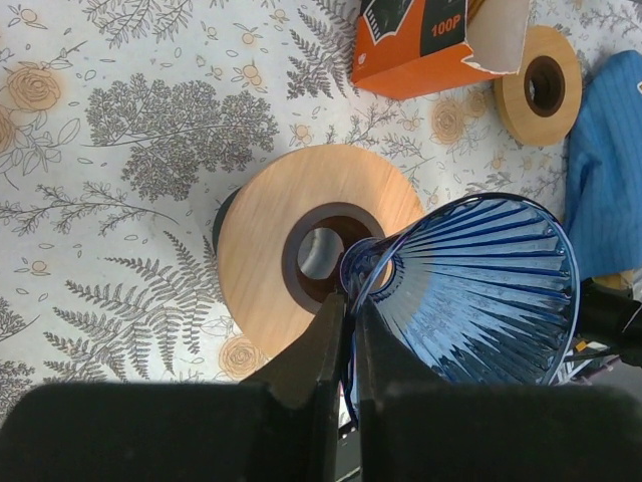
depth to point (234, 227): 20.5 centimeters
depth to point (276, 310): 21.7 centimeters
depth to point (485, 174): 44.2 centimeters
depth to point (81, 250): 31.1 centimeters
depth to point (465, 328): 17.3 centimeters
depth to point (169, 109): 32.1 centimeters
